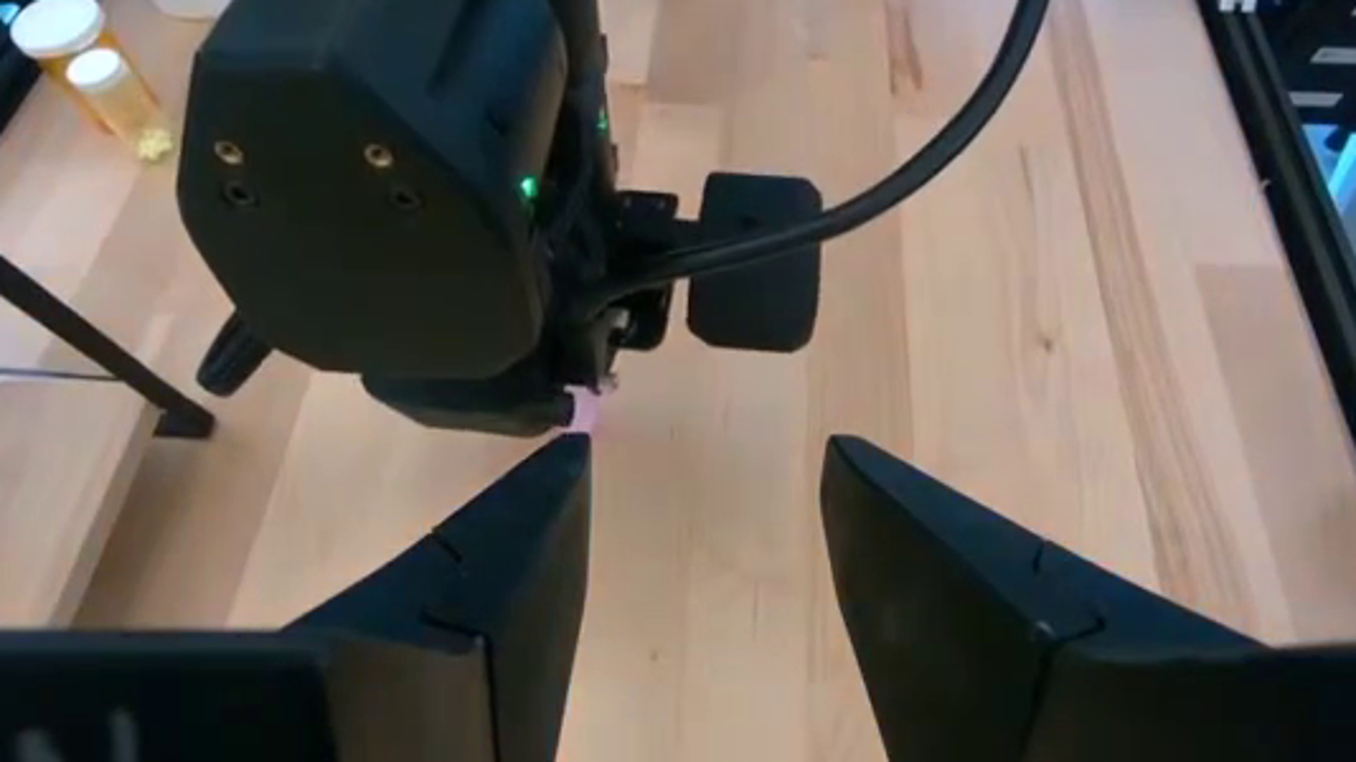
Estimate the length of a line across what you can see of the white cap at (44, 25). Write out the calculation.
Physical size ≈ 4.9 cm
Edges: (11, 25), (102, 25)
Size in pixels = 102 − 11 = 91 px
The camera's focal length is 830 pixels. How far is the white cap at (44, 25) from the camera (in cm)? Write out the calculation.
Depth = focal length × physical size ÷ size in pixels = 830 × 4.9 ÷ 91 = 44.7 cm
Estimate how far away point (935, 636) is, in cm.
7.3
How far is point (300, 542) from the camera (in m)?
0.355
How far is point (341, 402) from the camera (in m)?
0.390
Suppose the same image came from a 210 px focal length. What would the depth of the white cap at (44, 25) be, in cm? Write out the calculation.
Depth = focal length × physical size ÷ size in pixels = 210 × 4.9 ÷ 91 = 11.3 cm
